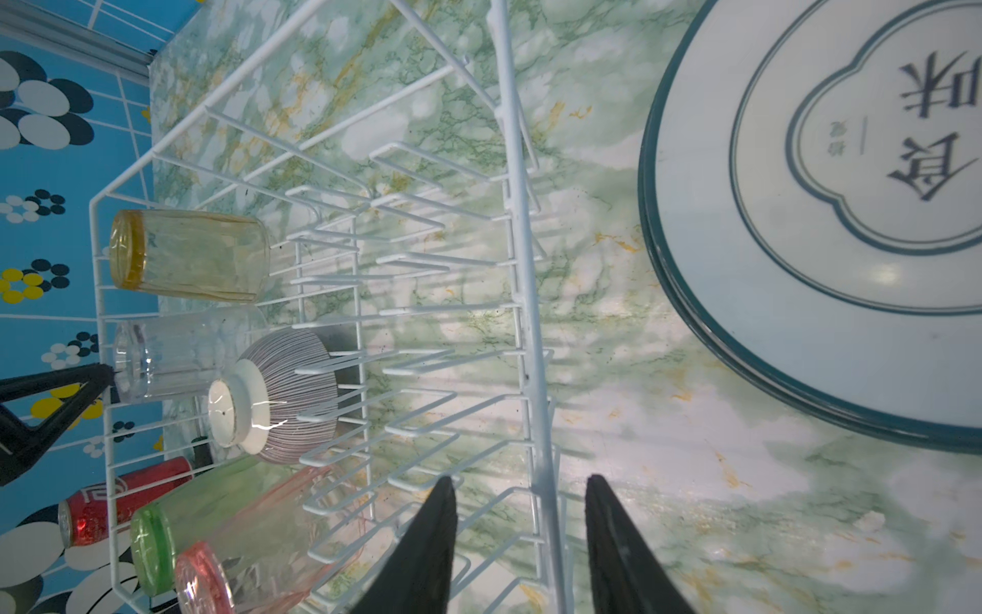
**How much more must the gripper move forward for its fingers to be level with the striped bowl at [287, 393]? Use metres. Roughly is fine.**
0.14 m

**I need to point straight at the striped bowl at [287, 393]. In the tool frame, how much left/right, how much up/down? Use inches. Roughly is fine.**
7 in left and 4 in down

